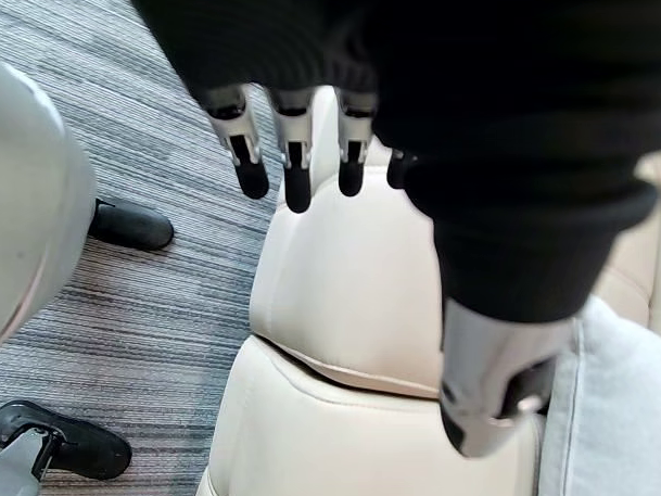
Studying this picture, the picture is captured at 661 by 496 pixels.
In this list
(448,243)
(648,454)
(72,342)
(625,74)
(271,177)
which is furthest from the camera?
(271,177)

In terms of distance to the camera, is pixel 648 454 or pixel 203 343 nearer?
pixel 648 454

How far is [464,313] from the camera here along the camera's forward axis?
6.9 cm

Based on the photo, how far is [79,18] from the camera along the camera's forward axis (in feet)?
1.755

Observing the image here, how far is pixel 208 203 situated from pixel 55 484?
0.484 metres

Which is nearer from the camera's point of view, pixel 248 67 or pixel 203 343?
pixel 248 67

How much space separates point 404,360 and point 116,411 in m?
0.496

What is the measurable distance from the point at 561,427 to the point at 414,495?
7.43 inches

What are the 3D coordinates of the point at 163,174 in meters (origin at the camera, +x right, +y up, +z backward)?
(-0.285, 0.126, -0.569)

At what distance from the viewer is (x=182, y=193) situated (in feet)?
1.904

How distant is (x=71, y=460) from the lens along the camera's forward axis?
0.469m

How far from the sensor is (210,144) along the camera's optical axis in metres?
0.607

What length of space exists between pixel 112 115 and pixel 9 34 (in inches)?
6.68

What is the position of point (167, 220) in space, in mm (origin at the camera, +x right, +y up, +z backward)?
(-276, 46, -562)

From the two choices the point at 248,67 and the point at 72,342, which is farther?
the point at 72,342

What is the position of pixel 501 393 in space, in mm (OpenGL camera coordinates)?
(38, -33, -73)

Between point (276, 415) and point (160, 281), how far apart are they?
1.159 feet

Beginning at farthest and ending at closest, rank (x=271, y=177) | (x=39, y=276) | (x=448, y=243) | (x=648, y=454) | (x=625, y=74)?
(x=271, y=177), (x=648, y=454), (x=39, y=276), (x=448, y=243), (x=625, y=74)

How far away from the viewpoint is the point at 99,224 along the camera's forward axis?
512 millimetres

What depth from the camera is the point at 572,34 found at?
0.045 metres

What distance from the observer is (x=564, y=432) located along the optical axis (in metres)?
0.334

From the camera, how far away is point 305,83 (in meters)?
0.071

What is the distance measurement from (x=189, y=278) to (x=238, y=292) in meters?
0.088
